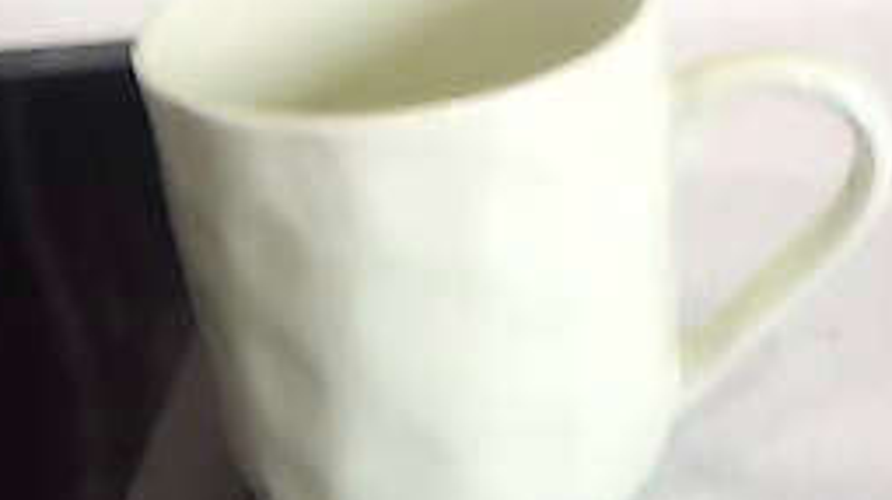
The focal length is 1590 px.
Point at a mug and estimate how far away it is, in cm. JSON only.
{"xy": [432, 260], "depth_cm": 24.1}
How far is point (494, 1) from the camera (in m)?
0.30
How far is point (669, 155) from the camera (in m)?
0.27
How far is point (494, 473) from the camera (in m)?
0.26
